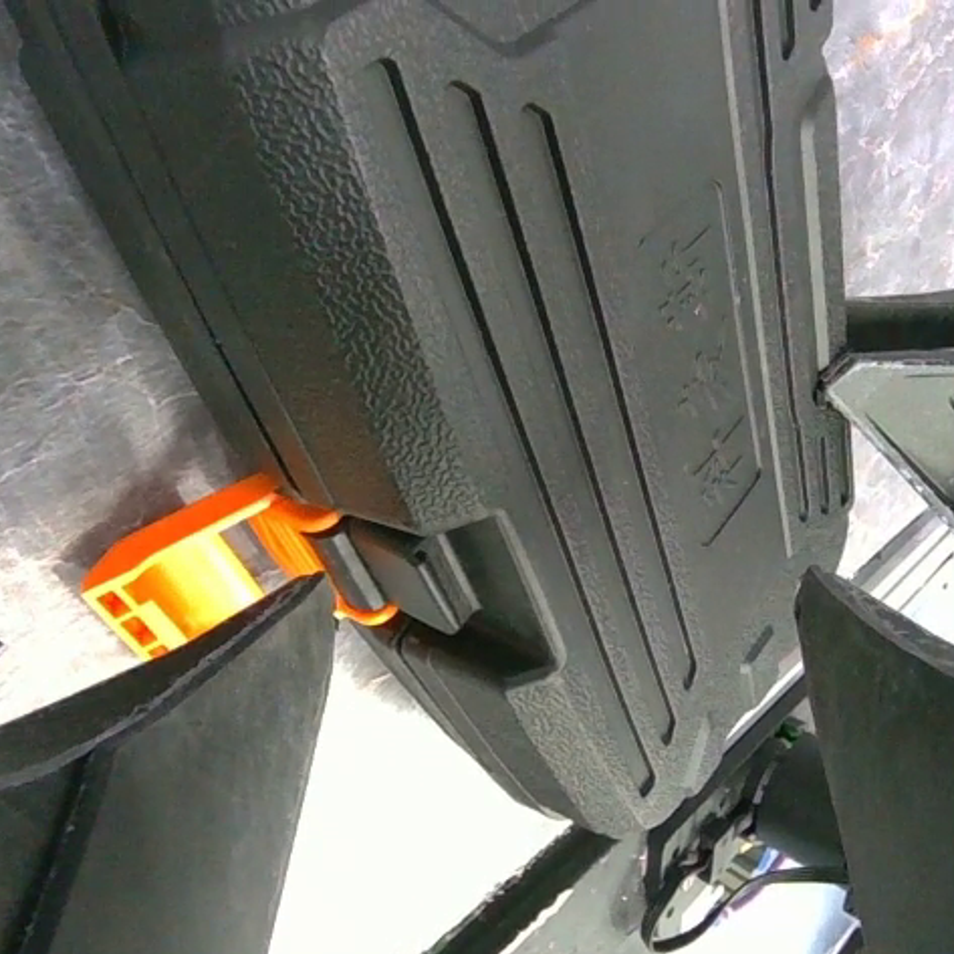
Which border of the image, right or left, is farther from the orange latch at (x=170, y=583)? right
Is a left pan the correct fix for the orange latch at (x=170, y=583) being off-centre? yes
